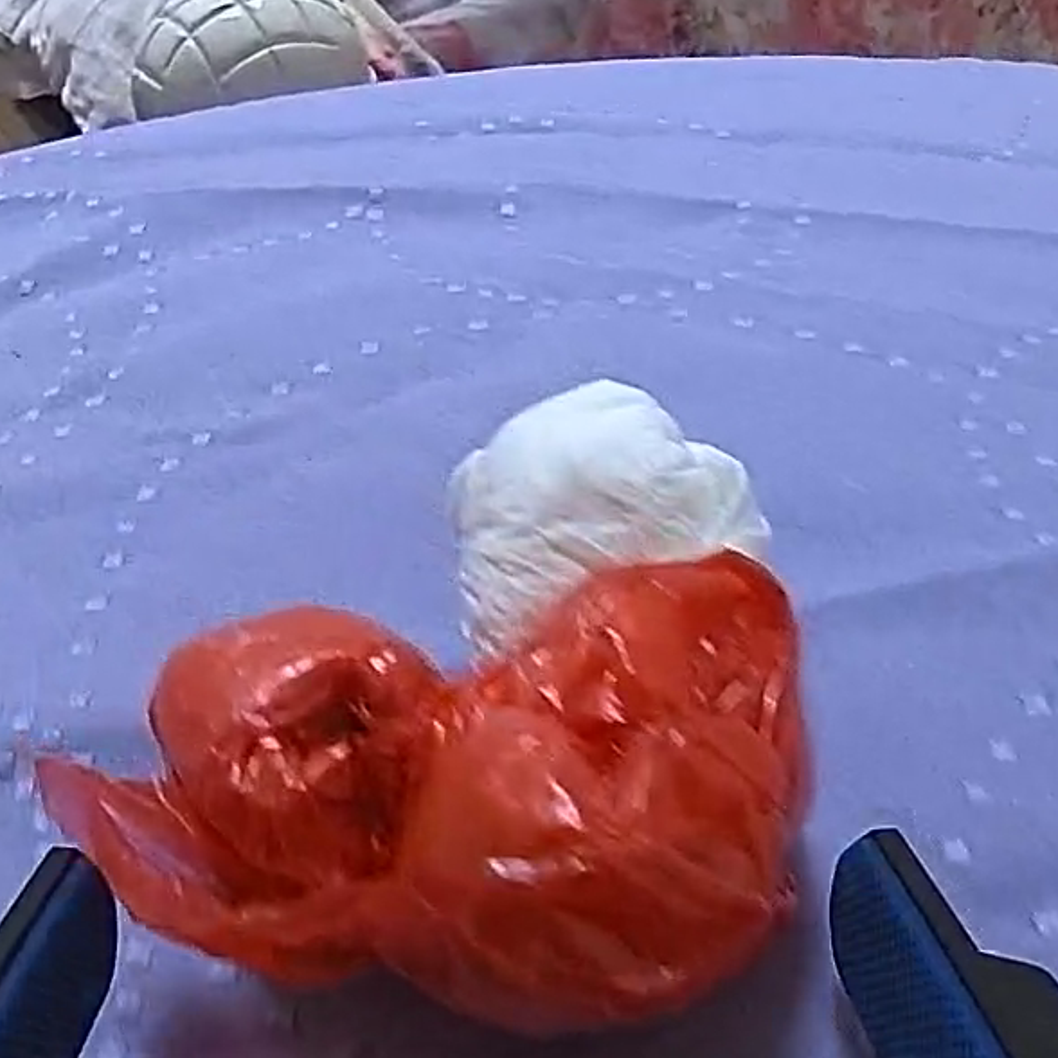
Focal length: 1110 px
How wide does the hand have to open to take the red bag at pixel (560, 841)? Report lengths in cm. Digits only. 3.7
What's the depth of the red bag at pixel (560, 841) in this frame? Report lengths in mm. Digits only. 92
